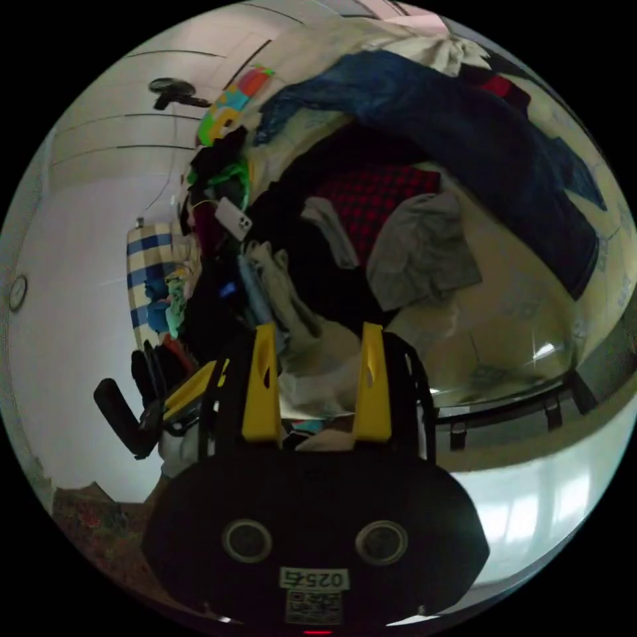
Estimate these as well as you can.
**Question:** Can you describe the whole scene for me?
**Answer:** A fisheye view looks past a black gripper with yellow fingers toward a pale surface that looks like a bed, covered with scattered clothes. There are blue jeans, a red and black checked piece, grey clothing and dark items, with a white phone lying among them. A pale wall with a round clock is off to the left.

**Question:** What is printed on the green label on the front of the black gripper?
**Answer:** The label on the gripper is white, not green, and it shows 025 with a character beside it.

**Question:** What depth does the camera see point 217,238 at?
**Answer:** Roughly 0.388 m.

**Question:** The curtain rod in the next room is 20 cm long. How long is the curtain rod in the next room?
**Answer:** The curtain rod in the next room is 20 cm long.

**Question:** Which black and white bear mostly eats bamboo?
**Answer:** The giant panda.

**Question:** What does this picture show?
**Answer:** It shows a gripper with yellow fingers in front of a messy pile of clothes spread over a pale surface.

